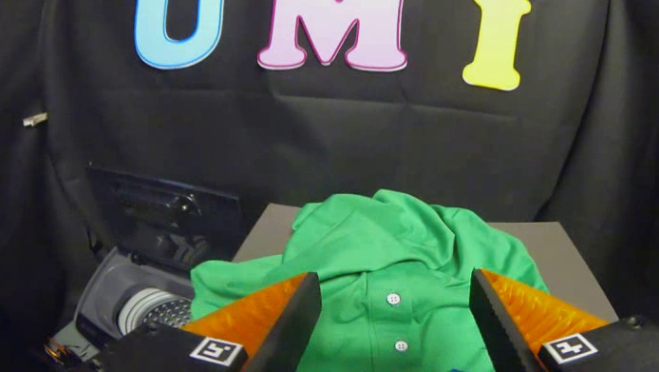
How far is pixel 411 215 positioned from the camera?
0.296 metres

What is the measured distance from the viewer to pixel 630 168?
49.6 cm

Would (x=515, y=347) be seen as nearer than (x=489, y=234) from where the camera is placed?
Yes

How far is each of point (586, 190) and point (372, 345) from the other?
829 millimetres

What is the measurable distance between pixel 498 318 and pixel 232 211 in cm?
38.1

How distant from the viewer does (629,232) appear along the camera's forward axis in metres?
0.509

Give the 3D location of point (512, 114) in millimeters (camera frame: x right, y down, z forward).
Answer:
(476, -210, 696)

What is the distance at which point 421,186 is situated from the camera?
84.7 cm

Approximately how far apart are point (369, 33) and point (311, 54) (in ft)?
0.481

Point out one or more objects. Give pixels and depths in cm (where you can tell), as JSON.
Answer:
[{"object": "green polo shirt", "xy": [391, 250], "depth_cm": 23.3}, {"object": "washing machine", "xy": [141, 303]}]

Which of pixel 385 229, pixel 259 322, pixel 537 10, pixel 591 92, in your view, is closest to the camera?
pixel 259 322

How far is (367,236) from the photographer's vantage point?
24.3 cm

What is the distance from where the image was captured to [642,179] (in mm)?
463

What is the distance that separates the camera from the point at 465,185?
0.836m

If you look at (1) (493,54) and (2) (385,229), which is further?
(1) (493,54)

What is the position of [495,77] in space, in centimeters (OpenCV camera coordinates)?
(40.8, -30.9, 65.3)

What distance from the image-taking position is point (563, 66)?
0.576 m

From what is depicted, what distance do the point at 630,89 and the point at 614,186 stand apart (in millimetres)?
296
